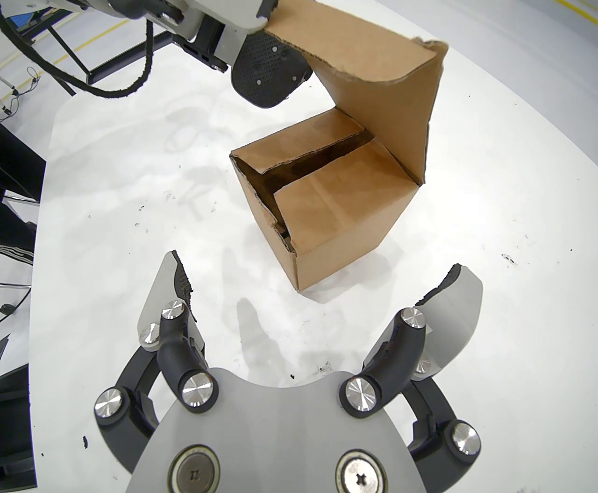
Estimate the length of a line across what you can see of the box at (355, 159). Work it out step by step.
Actual size ≈ 9.0 cm
Edge pixels: (270, 135), (424, 178)
Size in pixels = √((424 - 270)² + (178 - 135)²) = 160 px
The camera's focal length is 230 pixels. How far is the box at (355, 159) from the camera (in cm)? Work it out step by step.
Distance = focal length · actual size / size in pixels = 230 · 9.0 / 160 = 12.9 cm
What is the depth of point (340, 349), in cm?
16.4
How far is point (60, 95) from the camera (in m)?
1.878
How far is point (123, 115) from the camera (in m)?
0.330
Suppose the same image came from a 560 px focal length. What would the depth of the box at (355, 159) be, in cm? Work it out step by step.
Distance = focal length · actual size / size in pixels = 560 · 9.0 / 160 = 31.5 cm
